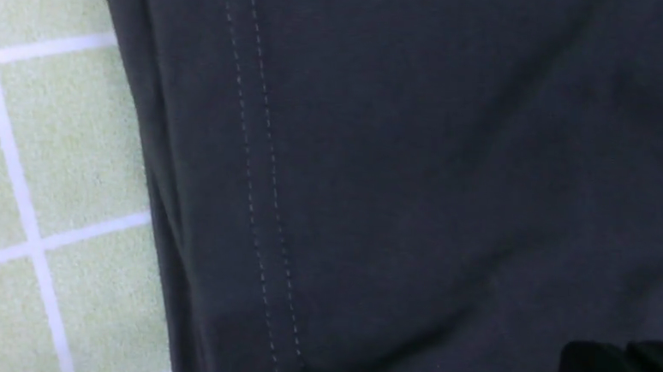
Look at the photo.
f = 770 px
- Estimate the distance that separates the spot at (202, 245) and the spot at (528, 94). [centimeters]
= 9.8
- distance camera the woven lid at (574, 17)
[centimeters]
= not visible
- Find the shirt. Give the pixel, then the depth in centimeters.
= (458, 148), 20.3 centimeters
